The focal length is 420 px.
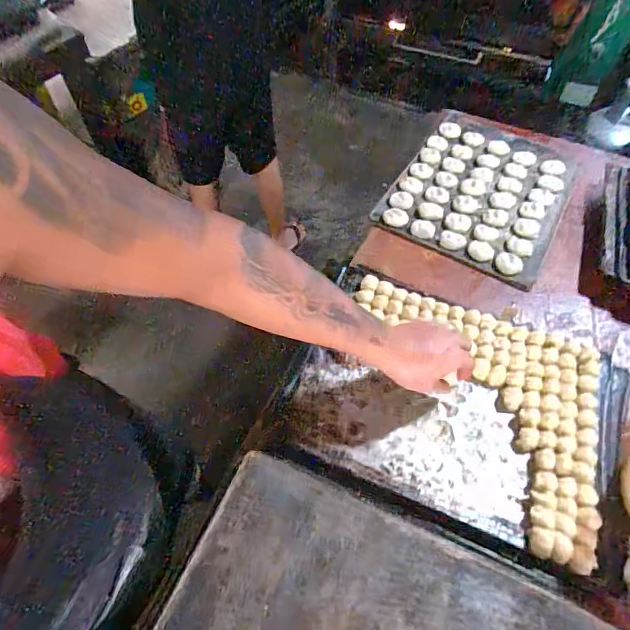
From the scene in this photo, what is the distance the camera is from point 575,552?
488 mm

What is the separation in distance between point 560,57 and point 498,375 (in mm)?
1702

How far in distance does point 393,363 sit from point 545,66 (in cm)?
177.5

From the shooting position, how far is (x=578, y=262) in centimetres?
78.1

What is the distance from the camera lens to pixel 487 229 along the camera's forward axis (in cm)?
81.1

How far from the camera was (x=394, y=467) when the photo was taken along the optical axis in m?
0.558

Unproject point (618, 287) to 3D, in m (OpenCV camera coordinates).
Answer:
(0.520, -0.046, 0.712)

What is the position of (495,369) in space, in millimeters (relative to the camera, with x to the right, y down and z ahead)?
(274, 83, 629)

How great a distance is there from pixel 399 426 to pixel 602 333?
0.393 meters

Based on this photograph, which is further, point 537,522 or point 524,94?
point 524,94

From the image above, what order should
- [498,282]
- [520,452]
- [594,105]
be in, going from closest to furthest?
1. [520,452]
2. [498,282]
3. [594,105]

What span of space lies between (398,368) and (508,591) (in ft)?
0.874

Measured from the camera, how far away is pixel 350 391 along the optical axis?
61.6 centimetres

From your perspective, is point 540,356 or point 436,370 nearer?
point 436,370

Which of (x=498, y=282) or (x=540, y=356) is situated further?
(x=498, y=282)

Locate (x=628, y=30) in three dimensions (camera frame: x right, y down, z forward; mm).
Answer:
(1213, -1098, 1606)

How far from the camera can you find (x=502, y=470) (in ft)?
1.833

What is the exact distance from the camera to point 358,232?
0.768 metres

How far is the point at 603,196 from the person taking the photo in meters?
0.844

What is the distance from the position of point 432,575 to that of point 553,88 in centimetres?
213.7

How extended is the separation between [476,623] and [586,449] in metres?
0.266

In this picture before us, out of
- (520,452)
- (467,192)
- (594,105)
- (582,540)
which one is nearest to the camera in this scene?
(582,540)

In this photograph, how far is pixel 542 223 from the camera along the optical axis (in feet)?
2.695
